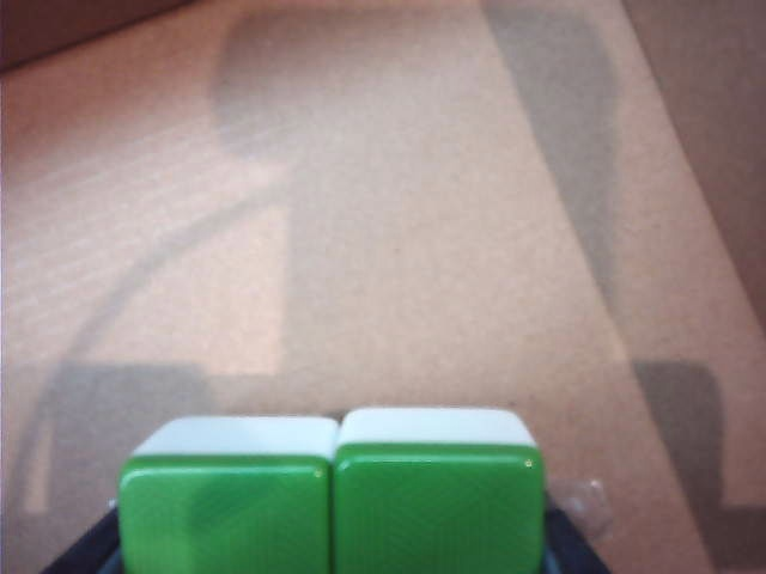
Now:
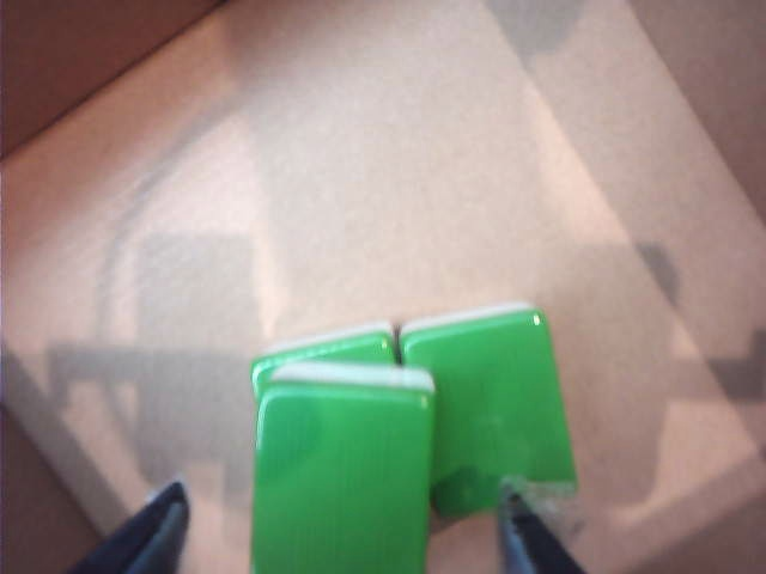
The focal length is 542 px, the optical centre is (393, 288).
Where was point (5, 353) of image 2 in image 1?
out of view
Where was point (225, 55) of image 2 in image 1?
[194, 53]
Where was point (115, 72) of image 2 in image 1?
[56, 44]
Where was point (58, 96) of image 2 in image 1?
out of view
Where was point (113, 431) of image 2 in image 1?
out of view
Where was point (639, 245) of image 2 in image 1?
[636, 365]
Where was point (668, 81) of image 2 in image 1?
[691, 185]
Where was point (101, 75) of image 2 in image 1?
[37, 44]
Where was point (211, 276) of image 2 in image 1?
[114, 307]
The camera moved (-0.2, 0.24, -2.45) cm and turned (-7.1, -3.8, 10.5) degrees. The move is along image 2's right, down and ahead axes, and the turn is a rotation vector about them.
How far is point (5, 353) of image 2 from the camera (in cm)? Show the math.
In image 1: out of view, so can't triangulate
Estimated depth ≈ 14.1 cm
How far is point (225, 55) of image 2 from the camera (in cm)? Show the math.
In image 1: (194, 53)
Lens distortion: small
With the camera's turn undone = (194, 53) rotated by (7.1, 3.8, -10.5) degrees = (177, 15)
Parallax in x = 177 - 225 = -48 px
Pixels from centre = 177 - 393 = -216 px
Depth = (focal length × move right - pixels from centre × move ahead) / parallax = (542 × (-0.2) - (-216) × (-2.45)) / (-48) = (-108.4 - 529.2) / (-48) = -637.6 / (-48) = 13.3 cm
